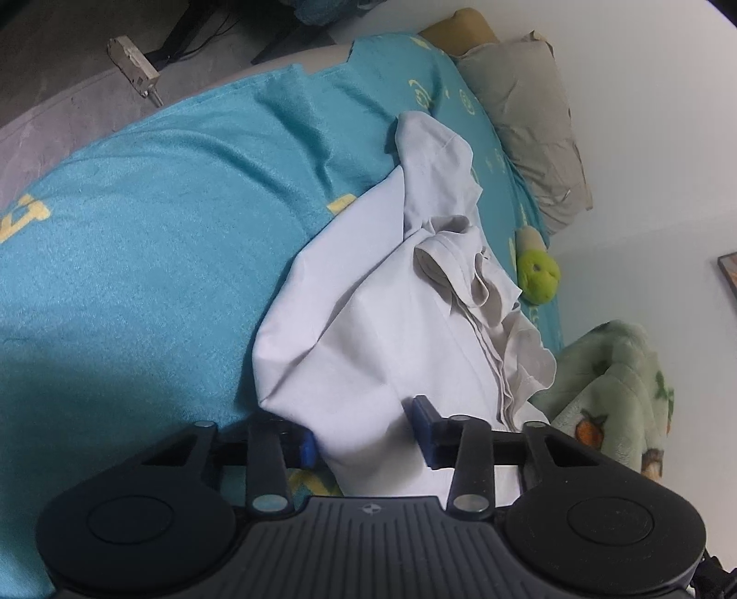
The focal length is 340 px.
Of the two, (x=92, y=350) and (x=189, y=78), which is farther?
(x=189, y=78)

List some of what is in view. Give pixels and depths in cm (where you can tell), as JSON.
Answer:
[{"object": "teal sheet", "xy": [138, 240], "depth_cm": 11.9}, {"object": "white shirt", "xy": [383, 318]}]

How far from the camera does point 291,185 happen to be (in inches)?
7.21

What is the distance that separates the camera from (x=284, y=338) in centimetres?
14.4

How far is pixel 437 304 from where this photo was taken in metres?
0.211

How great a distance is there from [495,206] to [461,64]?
568 millimetres

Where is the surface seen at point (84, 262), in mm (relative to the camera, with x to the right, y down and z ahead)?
(-114, -23, 100)

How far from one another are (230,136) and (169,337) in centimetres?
12.0

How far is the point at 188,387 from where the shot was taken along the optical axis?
122mm

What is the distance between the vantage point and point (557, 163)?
0.908m

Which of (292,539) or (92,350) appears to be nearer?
(292,539)

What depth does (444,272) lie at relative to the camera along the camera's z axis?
209 millimetres

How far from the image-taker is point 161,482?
59 mm

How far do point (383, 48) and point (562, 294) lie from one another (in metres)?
1.210

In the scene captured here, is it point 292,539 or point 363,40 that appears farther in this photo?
point 363,40

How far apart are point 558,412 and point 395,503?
1.591ft

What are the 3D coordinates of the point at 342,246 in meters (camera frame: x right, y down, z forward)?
(-0.016, -0.041, 0.186)

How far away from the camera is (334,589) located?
0.039 metres
